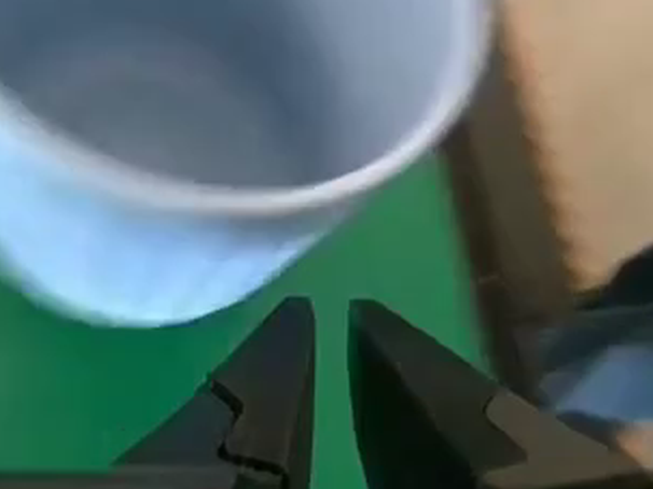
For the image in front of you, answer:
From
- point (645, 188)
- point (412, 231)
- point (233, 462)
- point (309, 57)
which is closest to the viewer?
point (233, 462)

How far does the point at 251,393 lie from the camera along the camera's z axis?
0.072 meters

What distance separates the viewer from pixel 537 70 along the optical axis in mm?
1474

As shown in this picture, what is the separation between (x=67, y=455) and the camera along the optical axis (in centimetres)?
15.4

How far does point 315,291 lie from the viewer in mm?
189

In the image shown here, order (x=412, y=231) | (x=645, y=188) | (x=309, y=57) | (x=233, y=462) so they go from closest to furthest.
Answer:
(x=233, y=462), (x=309, y=57), (x=412, y=231), (x=645, y=188)

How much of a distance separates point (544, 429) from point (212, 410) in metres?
0.031

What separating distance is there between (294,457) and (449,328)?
143mm

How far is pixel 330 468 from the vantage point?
17.7 cm

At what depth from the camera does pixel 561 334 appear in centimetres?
102.2

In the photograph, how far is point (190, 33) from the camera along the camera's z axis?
0.553 ft

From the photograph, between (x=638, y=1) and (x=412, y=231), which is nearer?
(x=412, y=231)

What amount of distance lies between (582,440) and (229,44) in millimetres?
130

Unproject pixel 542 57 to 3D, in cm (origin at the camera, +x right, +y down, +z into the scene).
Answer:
(45.1, -39.7, 149.1)

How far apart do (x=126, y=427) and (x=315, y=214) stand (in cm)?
9.0

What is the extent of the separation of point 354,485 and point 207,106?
0.333 ft

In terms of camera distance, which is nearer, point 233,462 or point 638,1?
point 233,462

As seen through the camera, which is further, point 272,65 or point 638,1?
point 638,1

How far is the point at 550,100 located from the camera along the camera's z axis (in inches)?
57.44

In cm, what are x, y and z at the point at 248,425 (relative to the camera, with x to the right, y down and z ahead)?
(-0.7, 1.7, 6.5)

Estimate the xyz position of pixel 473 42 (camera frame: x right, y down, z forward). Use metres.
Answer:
(0.023, -0.032, 0.109)

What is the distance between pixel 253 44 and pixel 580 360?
889 mm

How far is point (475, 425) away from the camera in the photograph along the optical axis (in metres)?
0.068
